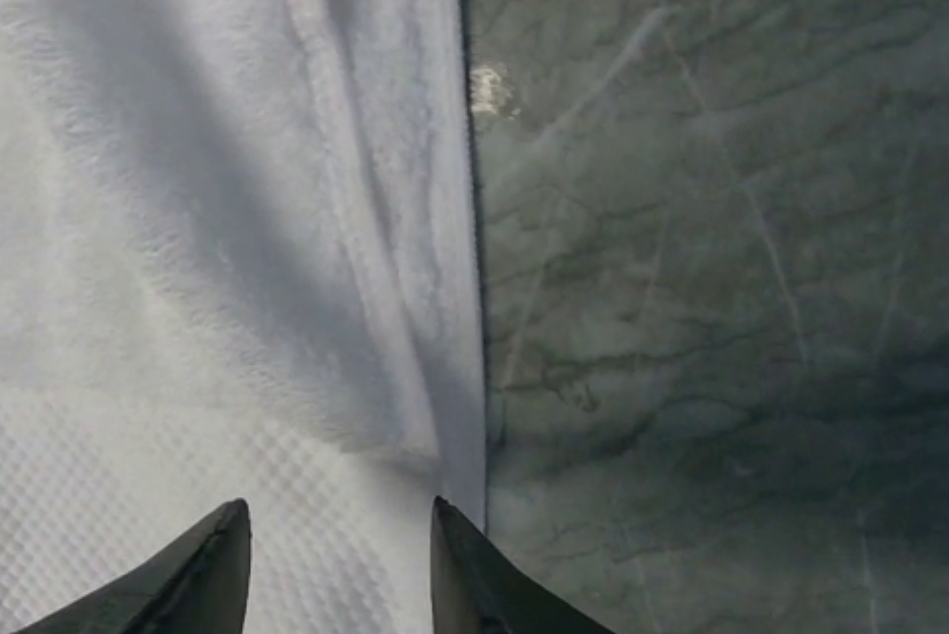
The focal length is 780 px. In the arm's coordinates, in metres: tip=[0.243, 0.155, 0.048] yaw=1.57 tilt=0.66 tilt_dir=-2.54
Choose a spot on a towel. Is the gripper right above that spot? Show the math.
Towel: pixel (75, 255)
Spot straight below the gripper: (402, 464)
Error right in the image: about -0.085 m
Error up in the image: about 0.043 m
Image right, in the arm's axes = (cos(yaw), sin(yaw)) = (cos(1.57), sin(1.57)) = (0.001, 1.000)
Image up, in the arm's axes = (-sin(yaw), cos(yaw)) = (-1.000, 0.001)
Move = error right * image right + error up * image up = -0.085 * (0.001, 1.000) + 0.043 * (-1.000, 0.001) = (-0.043, -0.085) m
Target = tip + move = (0.243, 0.155) + (-0.043, -0.085) = (0.200, 0.070) m
Length of the move = sqrt((-0.043)^2 + (-0.085)^2) = 0.095 m
Lined up (within 0.02 m)? 0.095 >= 0.02, so no
